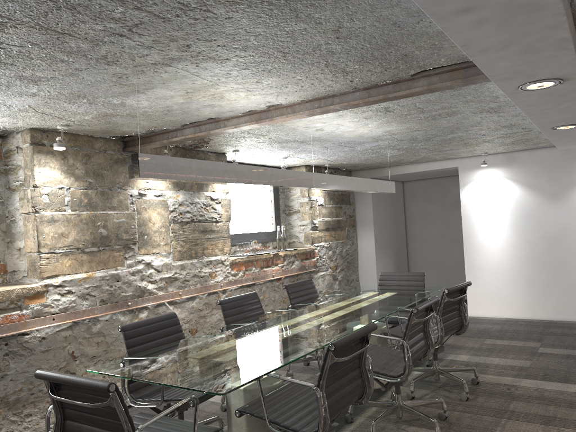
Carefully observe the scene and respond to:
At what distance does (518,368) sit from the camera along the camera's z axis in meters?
4.38

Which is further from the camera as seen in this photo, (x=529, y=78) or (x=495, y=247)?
(x=495, y=247)

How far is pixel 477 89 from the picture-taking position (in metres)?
3.11

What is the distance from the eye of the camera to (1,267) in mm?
3564

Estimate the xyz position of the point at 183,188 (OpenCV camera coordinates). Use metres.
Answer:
(-0.96, -0.26, 4.61)

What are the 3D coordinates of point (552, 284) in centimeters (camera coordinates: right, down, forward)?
(328, 85, 618)

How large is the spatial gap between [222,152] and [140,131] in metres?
1.31

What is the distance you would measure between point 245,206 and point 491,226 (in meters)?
3.25

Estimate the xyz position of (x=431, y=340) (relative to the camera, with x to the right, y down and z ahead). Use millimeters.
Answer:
(978, 844, 3395)

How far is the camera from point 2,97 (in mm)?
2673

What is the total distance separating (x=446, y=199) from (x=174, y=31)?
276 inches

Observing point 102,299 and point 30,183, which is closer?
point 30,183

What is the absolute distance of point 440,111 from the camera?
3.69 m

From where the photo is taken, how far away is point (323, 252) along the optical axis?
264 inches

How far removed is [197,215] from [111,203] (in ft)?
3.16

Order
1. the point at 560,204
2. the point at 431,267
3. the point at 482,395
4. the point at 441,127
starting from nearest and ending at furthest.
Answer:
1. the point at 482,395
2. the point at 441,127
3. the point at 560,204
4. the point at 431,267

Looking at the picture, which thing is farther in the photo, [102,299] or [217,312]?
[217,312]

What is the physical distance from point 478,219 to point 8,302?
18.2 feet

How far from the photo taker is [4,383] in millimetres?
3169

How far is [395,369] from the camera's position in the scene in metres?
3.13

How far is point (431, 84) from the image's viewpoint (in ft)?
8.95

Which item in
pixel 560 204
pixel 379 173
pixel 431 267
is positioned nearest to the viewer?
pixel 560 204

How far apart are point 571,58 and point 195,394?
2.47 m
